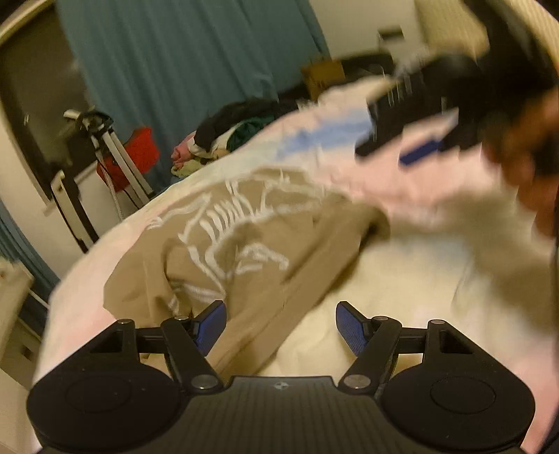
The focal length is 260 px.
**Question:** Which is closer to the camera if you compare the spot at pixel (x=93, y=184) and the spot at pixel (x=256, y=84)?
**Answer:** spot at pixel (x=93, y=184)

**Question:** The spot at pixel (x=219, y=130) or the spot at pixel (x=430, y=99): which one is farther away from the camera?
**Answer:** spot at pixel (x=219, y=130)

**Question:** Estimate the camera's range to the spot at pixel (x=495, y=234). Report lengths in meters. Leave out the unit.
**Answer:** 0.19

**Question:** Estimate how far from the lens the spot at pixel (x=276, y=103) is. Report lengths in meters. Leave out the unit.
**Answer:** 1.33

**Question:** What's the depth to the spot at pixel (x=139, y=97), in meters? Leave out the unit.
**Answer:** 1.25

